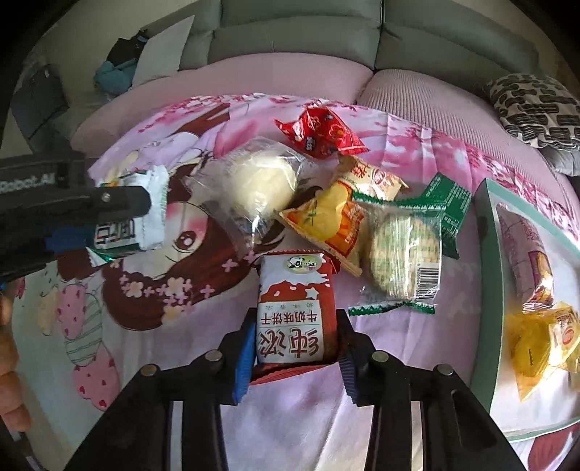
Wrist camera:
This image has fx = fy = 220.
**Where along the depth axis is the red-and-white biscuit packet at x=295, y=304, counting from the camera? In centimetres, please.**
10.6 cm.

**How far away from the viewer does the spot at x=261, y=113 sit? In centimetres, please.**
26.2 cm.

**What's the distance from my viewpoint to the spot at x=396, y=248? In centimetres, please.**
11.8 cm.

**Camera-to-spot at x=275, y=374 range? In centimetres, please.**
9.1 cm.

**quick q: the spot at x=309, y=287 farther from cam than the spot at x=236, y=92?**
No.

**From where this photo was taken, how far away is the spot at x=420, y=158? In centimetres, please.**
20.5 cm.

